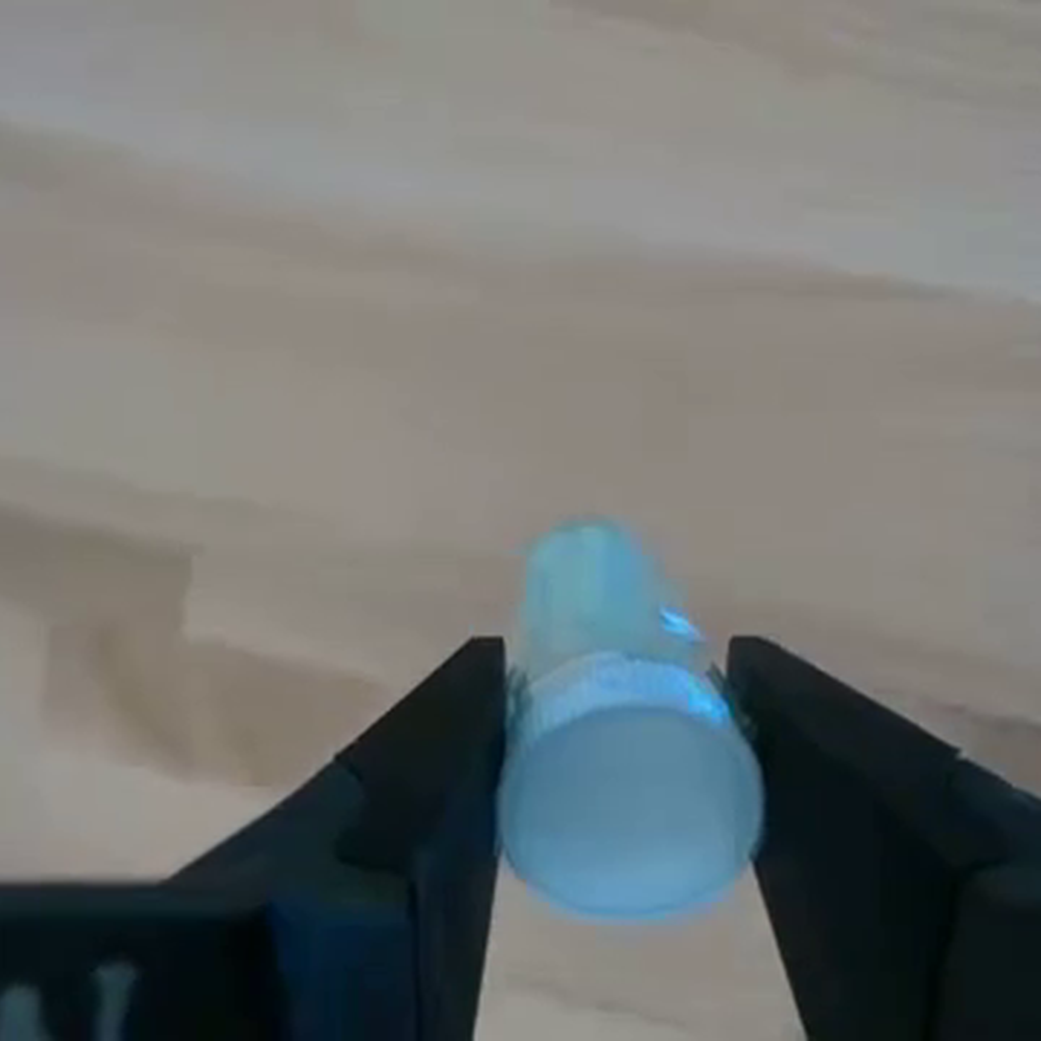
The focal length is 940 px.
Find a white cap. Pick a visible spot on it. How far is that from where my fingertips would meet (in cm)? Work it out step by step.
Where the fingertips would meet: pixel (640, 678), depth ~ 10.9 cm
White cap: pixel (628, 793), depth ~ 8.8 cm
Forward = object depth - fingertip depth = 8.8 - 10.9 = -2.1 cm
Right of the fingertips ~ -0.3 cm
Down from the fingertips ~ 0.7 cm
Distance = sqrt(forward**2 + right**2 + down**2) = sqrt((-2.1)**2 + (-0.3)**2 + 0.7**2) = 2.2 cm
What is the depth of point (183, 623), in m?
0.325
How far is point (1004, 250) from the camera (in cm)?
24.0
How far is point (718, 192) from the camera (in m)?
0.248
